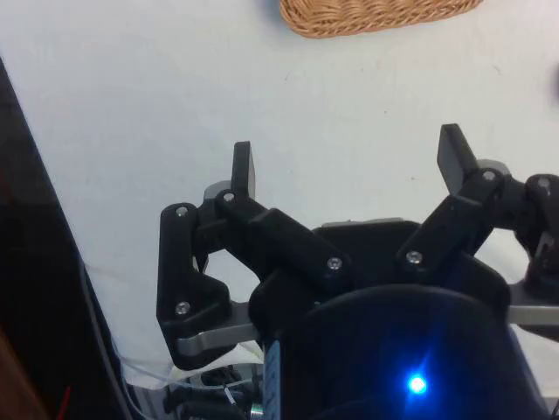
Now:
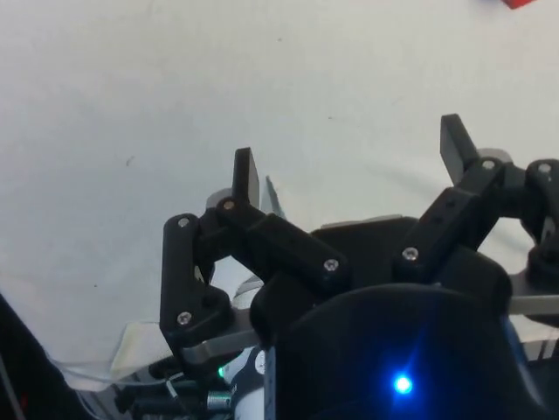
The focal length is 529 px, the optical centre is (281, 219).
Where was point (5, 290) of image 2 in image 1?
[100, 288]
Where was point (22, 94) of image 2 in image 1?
[167, 128]
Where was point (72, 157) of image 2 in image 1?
[192, 182]
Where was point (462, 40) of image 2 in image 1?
[538, 129]
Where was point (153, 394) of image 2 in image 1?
[202, 398]
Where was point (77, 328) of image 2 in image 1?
[151, 329]
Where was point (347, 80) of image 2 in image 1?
[435, 149]
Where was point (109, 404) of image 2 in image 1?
[157, 403]
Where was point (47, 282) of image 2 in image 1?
[138, 285]
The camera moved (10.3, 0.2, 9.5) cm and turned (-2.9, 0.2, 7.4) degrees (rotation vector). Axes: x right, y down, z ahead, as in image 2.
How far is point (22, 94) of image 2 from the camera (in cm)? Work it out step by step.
Match in image 1: (167, 128)
Lens distortion: small
Without the rotation = (167, 128) rotated by (2.9, -0.2, -7.4) degrees = (151, 116)
Parallax in x = 151 - 22 = 129 px
Pixels from centre = 151 - 281 = -130 px
Depth = (focal length × move right - pixels from centre × move ahead) / parallax = (529 × 10.3 - (-130) × 9.5) / 129 = (5448.7 - (-1235)) / 129 = 6683.7 / 129 = 51.8 cm
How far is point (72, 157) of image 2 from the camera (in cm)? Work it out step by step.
Match in image 1: (192, 182)
Lens distortion: small
Without the rotation = (192, 182) rotated by (2.9, -0.2, -7.4) degrees = (184, 167)
Parallax in x = 184 - 72 = 112 px
Pixels from centre = 184 - 281 = -97 px
Depth = (focal length × move right - pixels from centre × move ahead) / parallax = (529 × 10.3 - (-97) × 9.5) / 112 = (5448.7 - (-921.5)) / 112 = 6370.2 / 112 = 56.9 cm
